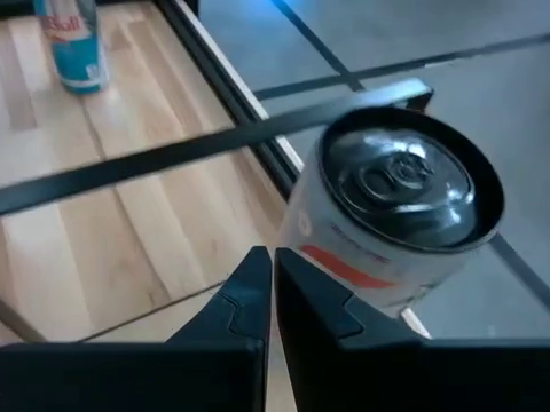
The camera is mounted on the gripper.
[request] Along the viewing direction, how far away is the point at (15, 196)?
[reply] 0.3 feet
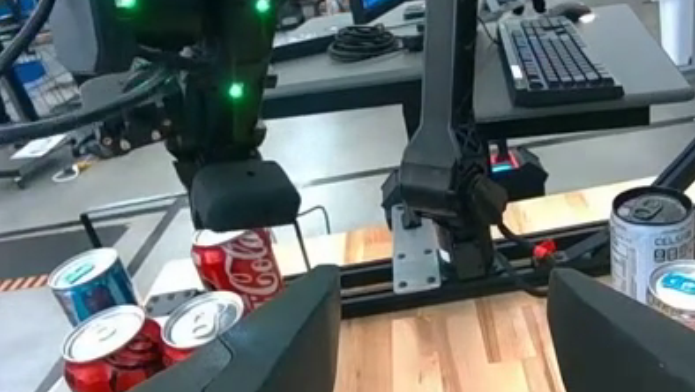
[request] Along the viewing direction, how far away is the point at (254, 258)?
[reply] 1.5 feet
